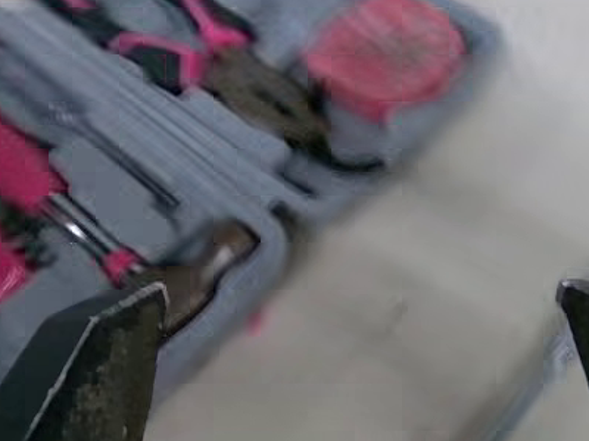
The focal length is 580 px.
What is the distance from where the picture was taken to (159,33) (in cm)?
25.0

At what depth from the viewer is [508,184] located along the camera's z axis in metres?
0.21

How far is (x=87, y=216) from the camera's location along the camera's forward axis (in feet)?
0.69

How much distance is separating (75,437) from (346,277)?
14.4 cm

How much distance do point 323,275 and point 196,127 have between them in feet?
0.24

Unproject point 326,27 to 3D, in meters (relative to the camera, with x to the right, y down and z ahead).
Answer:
(0.013, -0.079, 0.244)

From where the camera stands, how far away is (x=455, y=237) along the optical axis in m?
0.20

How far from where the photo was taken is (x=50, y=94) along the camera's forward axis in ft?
0.80

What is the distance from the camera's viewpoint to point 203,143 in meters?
0.22

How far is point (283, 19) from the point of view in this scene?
0.25m

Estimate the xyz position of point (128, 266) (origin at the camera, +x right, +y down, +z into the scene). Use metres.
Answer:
(-0.056, 0.016, 0.197)

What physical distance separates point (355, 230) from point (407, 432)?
0.239 feet

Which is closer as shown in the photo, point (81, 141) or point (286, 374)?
point (286, 374)

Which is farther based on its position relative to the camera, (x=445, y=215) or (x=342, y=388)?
(x=445, y=215)

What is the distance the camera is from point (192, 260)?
0.20m

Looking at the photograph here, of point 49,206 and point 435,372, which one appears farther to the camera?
point 49,206

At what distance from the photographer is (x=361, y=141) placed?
8.57 inches

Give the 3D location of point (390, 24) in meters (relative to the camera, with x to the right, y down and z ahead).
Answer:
(0.039, -0.079, 0.238)

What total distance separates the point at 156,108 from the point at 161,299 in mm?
145

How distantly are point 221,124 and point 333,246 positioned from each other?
0.06 metres

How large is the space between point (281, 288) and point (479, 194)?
8.0 cm
